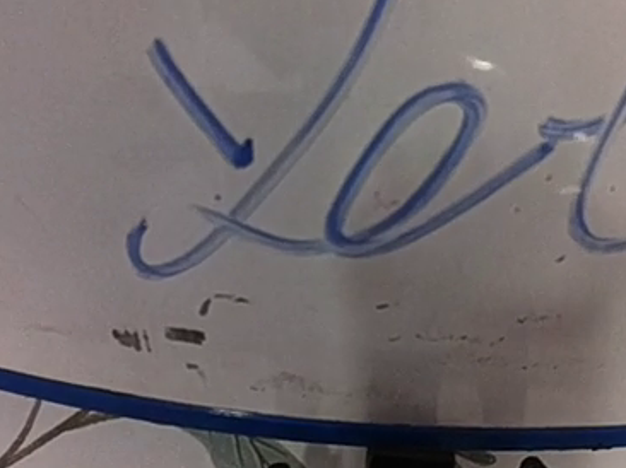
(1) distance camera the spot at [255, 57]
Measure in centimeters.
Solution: 6.5 centimeters
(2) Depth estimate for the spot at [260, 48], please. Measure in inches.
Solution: 2.5 inches
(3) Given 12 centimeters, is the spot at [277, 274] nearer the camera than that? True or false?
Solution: True
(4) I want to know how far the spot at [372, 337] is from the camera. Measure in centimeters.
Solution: 8.5 centimeters
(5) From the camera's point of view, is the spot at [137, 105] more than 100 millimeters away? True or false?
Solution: False
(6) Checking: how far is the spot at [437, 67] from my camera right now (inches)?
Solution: 2.5 inches
